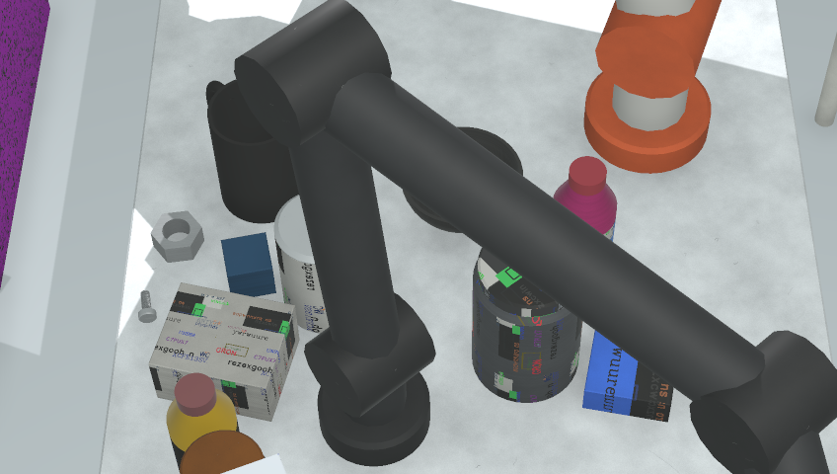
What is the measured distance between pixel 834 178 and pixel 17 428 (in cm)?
117.7

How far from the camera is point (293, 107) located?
42.14 inches

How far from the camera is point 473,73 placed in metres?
1.628

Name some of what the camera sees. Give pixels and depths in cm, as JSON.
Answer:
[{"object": "box", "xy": [227, 347], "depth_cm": 139.2}, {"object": "cube", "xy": [249, 265], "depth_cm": 145.8}]

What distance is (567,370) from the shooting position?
139.8 centimetres

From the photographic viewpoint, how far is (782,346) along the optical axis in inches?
43.85

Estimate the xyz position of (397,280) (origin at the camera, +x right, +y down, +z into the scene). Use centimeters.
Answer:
(-1.8, 3.8, 149.2)

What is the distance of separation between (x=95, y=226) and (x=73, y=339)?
0.613ft

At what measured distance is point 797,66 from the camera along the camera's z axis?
8.505ft

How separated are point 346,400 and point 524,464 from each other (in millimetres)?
166

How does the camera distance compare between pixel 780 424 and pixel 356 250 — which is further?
pixel 356 250

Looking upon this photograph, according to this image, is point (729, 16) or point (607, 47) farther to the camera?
point (729, 16)

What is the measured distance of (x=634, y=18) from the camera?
142.7 centimetres

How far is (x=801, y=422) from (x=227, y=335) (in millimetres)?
500

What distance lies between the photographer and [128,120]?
2554 millimetres

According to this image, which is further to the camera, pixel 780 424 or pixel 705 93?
pixel 705 93

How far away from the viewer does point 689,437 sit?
139.8 centimetres

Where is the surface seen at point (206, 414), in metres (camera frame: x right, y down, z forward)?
(-0.157, 0.131, 1.292)
